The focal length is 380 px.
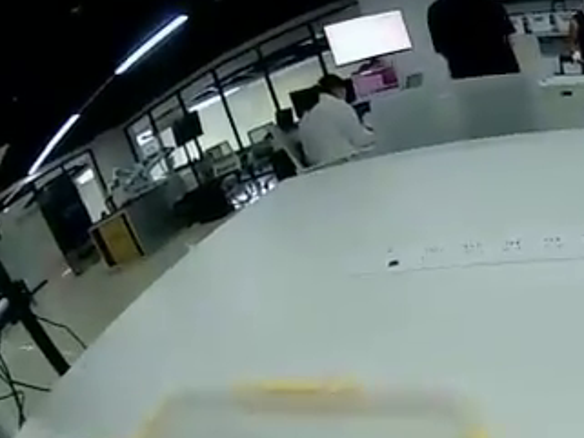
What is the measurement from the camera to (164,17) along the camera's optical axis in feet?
12.561

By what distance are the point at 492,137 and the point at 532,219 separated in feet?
1.805

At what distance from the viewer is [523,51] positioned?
2.156 metres

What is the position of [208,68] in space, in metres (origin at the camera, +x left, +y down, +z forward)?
(1.456, -2.519, 5.906)

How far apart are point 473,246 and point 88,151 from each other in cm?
694.6

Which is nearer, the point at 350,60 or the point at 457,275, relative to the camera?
the point at 457,275

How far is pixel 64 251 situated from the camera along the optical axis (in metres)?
5.735

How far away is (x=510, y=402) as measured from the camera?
7.02 inches

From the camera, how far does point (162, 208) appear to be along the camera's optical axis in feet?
16.581

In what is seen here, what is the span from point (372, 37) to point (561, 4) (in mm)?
2840

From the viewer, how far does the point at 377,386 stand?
0.241 metres

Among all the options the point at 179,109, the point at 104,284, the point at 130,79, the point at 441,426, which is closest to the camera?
the point at 441,426

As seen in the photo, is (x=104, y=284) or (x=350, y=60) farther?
(x=104, y=284)

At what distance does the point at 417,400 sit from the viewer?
212 mm

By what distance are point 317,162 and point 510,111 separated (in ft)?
5.397

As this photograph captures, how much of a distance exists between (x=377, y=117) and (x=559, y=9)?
4.331 metres

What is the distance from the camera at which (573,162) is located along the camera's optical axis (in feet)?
1.651

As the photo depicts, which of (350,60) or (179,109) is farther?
(179,109)

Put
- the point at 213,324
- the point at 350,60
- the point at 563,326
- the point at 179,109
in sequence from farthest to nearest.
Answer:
the point at 179,109 → the point at 350,60 → the point at 213,324 → the point at 563,326

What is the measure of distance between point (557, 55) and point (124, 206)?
5.623 meters

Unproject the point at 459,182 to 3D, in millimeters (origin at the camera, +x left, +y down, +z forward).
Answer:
(-266, -67, 579)

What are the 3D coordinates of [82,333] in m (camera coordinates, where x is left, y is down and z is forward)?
(2.040, 0.928, 3.145)

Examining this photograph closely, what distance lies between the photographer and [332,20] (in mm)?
5175
